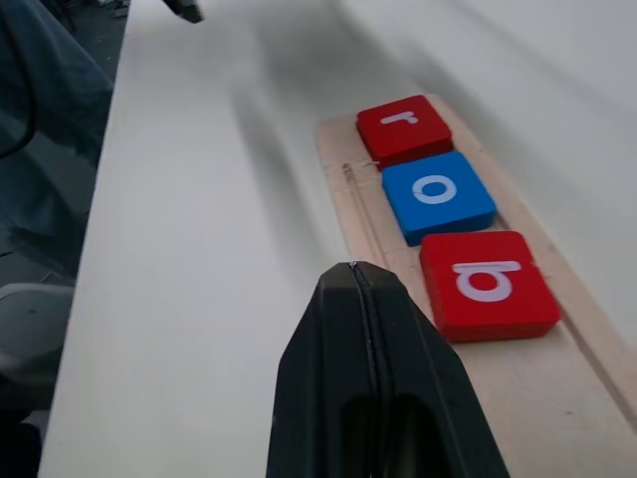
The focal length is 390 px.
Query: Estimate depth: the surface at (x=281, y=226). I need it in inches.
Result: 6.4 in
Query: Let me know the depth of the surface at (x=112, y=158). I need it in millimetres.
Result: 212 mm
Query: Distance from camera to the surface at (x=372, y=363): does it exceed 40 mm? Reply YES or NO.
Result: YES
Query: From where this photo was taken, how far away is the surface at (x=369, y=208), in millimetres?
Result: 143 mm
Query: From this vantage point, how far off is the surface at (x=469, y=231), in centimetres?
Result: 13.2 cm
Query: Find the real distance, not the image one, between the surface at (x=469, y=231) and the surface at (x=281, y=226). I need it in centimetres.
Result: 7.2 cm
